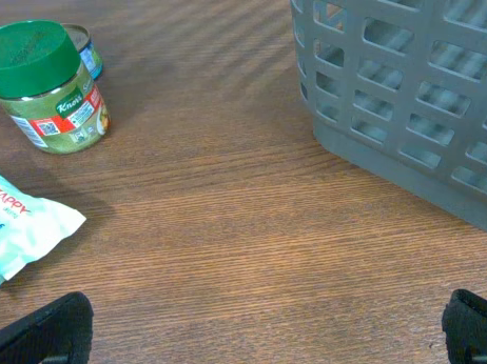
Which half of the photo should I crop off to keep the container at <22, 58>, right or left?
Right
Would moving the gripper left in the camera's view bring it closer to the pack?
Yes
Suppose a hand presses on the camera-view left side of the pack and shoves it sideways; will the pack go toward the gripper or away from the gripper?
Toward the gripper
